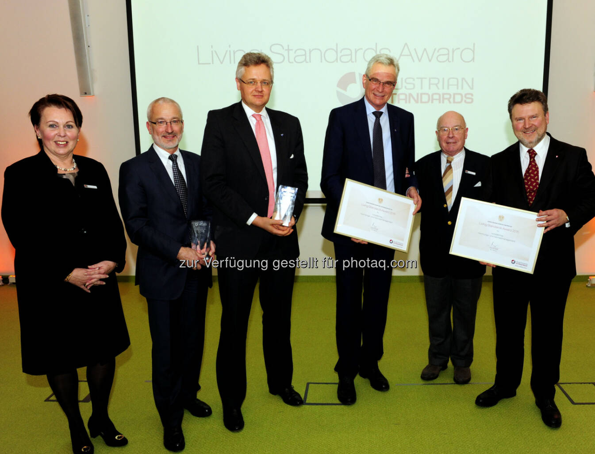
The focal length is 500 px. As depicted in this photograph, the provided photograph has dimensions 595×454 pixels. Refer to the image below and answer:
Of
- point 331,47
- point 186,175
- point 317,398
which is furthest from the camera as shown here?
point 331,47

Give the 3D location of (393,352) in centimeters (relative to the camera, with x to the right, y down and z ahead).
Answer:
(74, 97, 386)

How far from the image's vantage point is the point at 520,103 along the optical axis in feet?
8.75

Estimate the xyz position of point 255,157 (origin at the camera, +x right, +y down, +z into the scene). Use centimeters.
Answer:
(-23, -37, 271)

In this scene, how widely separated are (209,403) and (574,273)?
2265 millimetres

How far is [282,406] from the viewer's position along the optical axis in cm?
306

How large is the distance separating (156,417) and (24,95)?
428 centimetres

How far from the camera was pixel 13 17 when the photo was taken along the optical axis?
215 inches

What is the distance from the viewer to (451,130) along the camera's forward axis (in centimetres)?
307

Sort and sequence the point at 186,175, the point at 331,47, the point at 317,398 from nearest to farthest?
1. the point at 186,175
2. the point at 317,398
3. the point at 331,47

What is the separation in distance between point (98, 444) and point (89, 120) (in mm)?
3956

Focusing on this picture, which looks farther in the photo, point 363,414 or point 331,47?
point 331,47

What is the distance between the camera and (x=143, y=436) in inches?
109

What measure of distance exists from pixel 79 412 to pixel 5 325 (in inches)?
103

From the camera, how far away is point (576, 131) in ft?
17.5

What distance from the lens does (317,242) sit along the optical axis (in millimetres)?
5723

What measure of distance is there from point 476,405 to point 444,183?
1365 millimetres

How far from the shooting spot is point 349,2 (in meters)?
5.01

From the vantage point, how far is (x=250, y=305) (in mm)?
2883

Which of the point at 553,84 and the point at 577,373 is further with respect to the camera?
the point at 553,84

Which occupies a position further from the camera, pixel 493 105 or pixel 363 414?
pixel 493 105

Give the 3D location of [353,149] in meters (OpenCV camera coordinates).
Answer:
(0.33, -0.46, 2.99)

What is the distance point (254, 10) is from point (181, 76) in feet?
3.31
